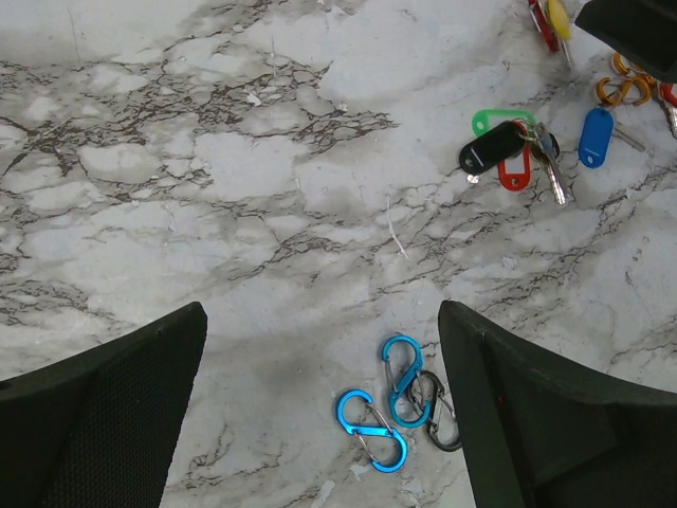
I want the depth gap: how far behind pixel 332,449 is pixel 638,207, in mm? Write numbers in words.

Seventy-nine millimetres

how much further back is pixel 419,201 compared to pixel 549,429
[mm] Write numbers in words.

One hundred ninety-one millimetres

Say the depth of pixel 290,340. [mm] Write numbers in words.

Two hundred thirty-two millimetres

